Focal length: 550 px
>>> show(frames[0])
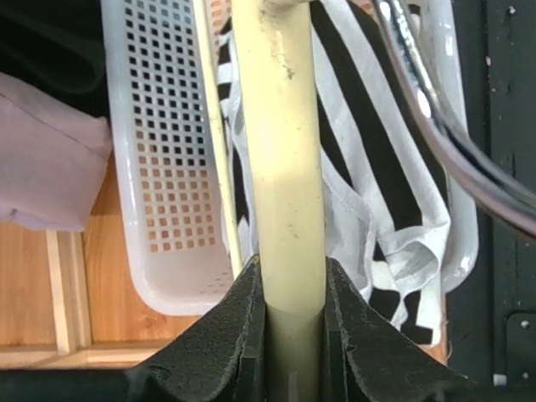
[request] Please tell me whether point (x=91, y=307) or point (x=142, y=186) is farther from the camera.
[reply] Point (x=91, y=307)
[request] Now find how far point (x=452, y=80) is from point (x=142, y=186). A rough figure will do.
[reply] 255 millimeters
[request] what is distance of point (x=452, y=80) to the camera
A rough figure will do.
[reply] 356 millimeters
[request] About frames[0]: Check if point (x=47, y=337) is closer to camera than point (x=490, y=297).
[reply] No
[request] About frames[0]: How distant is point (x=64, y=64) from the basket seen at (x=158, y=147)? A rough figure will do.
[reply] 127 millimeters
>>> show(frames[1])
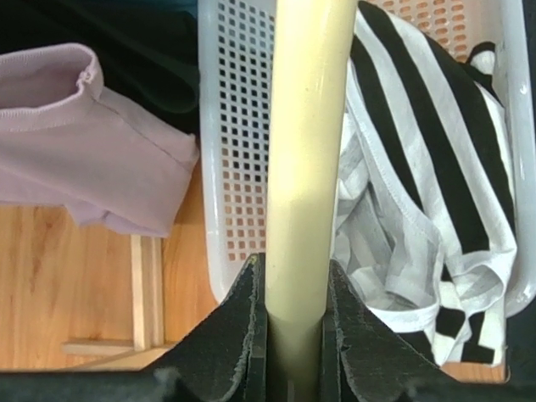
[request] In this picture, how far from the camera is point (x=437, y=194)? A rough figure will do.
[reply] 394 millimeters
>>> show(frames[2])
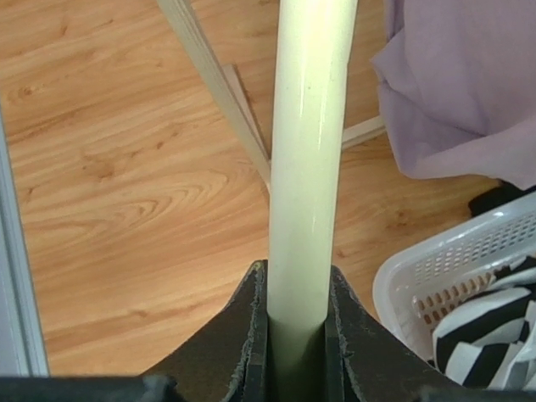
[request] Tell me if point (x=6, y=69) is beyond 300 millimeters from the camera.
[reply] Yes
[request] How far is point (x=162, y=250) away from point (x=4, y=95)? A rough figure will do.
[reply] 280 millimeters
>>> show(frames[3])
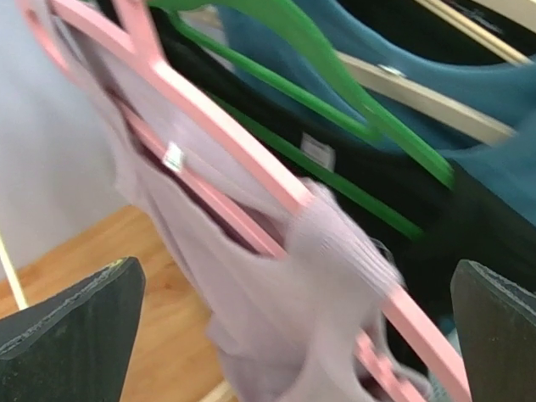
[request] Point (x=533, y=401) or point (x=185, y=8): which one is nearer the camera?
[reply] Point (x=533, y=401)
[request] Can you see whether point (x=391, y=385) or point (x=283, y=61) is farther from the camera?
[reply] Point (x=283, y=61)
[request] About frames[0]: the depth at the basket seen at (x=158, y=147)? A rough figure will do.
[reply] 477 millimeters
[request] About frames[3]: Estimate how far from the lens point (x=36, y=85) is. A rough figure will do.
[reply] 612 millimeters
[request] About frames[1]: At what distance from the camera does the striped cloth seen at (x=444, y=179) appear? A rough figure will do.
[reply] 395 millimeters
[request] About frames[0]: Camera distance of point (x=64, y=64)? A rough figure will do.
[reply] 364 millimeters
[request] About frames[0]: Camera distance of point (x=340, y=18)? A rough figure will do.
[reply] 428 millimeters
